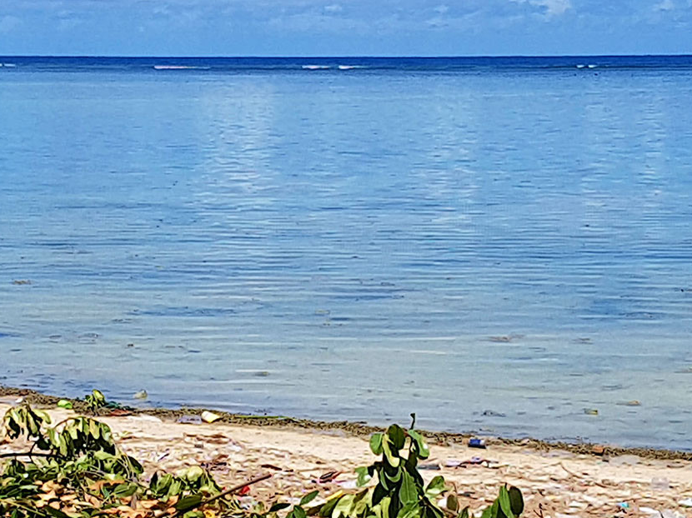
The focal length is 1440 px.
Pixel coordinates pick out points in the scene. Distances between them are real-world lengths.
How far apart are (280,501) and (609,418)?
3345 millimetres

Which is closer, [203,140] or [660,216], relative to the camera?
[660,216]

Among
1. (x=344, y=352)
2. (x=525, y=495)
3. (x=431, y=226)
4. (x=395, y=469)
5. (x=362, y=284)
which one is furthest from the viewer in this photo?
(x=431, y=226)

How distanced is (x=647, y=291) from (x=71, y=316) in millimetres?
5148

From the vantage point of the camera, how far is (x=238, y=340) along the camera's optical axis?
1089 cm

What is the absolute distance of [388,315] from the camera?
11.9 metres

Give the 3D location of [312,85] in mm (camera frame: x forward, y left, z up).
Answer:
(79890, 1884, 9543)

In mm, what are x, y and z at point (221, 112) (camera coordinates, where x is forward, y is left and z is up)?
(46869, 4053, 4743)

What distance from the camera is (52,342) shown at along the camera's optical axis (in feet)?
35.8

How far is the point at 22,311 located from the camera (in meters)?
12.1

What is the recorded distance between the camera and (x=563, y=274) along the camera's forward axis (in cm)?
1400

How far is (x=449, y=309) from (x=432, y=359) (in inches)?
75.8

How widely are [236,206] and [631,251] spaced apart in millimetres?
6163

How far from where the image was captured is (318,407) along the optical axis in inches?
352

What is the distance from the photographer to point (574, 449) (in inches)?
316

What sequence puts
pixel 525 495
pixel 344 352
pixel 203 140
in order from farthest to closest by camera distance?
pixel 203 140 > pixel 344 352 > pixel 525 495

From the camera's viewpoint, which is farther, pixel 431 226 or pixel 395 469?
pixel 431 226

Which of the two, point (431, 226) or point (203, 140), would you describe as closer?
point (431, 226)

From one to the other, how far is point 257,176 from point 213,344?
44.1 feet

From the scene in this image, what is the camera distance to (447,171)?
2509cm

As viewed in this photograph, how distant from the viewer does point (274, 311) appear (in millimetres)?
11999

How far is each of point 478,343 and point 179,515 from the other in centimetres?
592

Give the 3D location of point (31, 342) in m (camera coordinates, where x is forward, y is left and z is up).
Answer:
(10.91, 2.42, -0.64)
